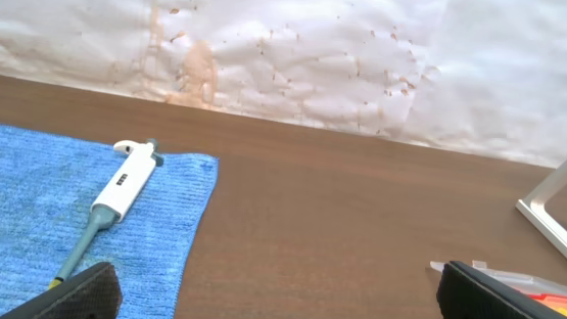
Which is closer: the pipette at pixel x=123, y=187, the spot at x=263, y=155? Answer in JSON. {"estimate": "pipette at pixel x=123, y=187"}
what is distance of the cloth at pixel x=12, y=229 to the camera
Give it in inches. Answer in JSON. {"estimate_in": 11.3}
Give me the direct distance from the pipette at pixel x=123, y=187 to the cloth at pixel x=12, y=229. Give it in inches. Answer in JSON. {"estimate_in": 3.9}
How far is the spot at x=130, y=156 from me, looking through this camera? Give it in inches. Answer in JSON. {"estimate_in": 15.1}
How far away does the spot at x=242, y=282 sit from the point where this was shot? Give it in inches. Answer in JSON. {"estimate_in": 11.6}
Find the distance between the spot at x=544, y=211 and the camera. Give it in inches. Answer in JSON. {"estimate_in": 19.1}
